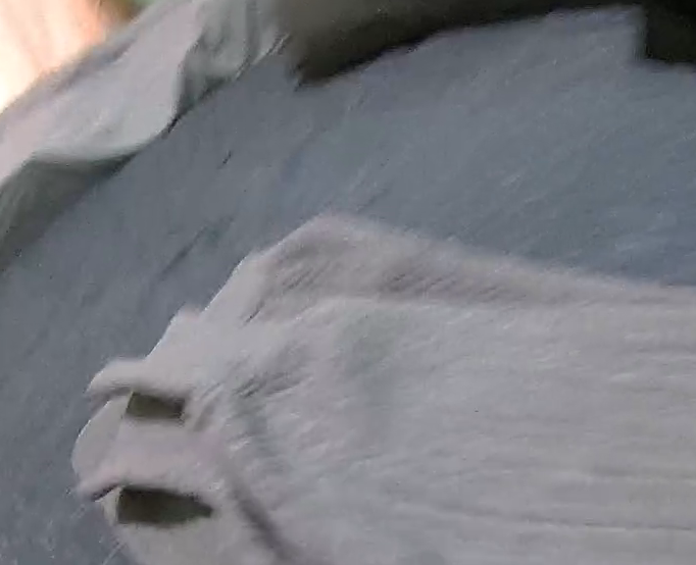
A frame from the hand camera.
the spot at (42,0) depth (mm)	1557
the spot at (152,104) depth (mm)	952
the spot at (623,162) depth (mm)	385
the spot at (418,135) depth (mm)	553
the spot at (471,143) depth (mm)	497
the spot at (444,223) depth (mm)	409
